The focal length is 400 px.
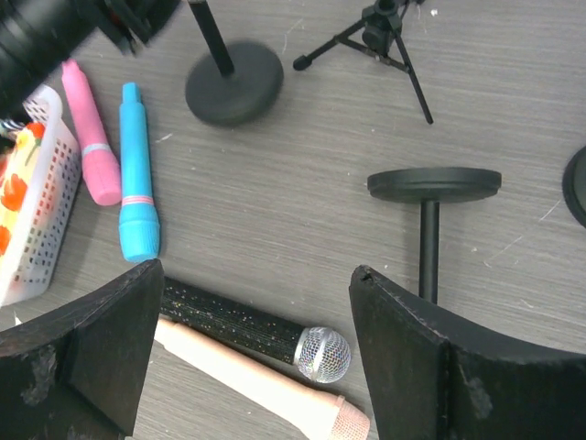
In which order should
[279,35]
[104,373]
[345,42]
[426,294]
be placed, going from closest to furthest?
1. [104,373]
2. [426,294]
3. [345,42]
4. [279,35]

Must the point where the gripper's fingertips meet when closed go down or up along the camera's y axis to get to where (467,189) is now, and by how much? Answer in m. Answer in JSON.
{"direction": "up", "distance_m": 0.044}

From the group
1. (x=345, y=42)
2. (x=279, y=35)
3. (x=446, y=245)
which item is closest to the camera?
(x=446, y=245)

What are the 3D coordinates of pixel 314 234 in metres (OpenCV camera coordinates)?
(0.022, 0.015, 0.432)

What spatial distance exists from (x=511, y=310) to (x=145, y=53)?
53.3 cm

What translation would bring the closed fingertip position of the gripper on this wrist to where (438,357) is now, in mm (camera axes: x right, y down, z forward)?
(43, 7, -70)

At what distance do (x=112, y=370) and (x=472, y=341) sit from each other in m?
0.086

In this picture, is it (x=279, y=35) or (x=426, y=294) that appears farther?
(x=279, y=35)

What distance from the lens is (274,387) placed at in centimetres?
36.6

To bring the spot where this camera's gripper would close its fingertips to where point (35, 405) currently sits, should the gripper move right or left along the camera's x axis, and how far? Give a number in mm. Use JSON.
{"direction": "left", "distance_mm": 30}

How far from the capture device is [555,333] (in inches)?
14.78

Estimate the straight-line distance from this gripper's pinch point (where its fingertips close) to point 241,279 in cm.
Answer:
29.0

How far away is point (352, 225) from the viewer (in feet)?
1.405

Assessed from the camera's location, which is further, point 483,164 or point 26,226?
point 483,164

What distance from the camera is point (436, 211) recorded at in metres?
0.362

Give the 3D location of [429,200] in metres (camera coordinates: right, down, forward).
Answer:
(0.118, -0.017, 0.354)

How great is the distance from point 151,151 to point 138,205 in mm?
92

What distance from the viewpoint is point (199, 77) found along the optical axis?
0.446 m

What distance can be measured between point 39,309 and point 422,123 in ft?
1.640

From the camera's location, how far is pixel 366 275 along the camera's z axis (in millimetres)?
133

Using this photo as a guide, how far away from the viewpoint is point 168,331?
1.322 ft

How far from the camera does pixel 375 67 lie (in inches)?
18.47

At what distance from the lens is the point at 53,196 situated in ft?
1.416

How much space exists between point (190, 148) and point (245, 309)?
0.701ft

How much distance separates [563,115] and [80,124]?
0.544 metres

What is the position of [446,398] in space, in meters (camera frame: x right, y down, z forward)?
(0.028, 0.033, 0.075)

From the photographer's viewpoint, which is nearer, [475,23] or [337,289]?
[337,289]
